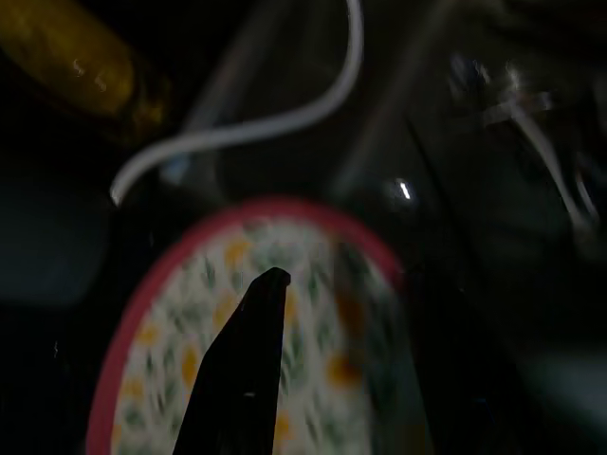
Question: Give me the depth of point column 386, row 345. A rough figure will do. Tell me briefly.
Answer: 145 mm, roughly.

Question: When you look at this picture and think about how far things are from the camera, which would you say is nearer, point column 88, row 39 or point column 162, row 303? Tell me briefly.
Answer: Pretty sure it's point column 162, row 303.

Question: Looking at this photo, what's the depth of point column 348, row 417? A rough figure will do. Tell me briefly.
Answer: Roughly 146 mm from the viewpoint.

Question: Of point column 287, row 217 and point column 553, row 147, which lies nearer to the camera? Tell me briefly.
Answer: Point column 287, row 217 is in front.

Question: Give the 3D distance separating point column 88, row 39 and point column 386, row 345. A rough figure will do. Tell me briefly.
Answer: 331 mm

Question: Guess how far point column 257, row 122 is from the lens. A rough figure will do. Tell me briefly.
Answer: Depth: 370 mm.

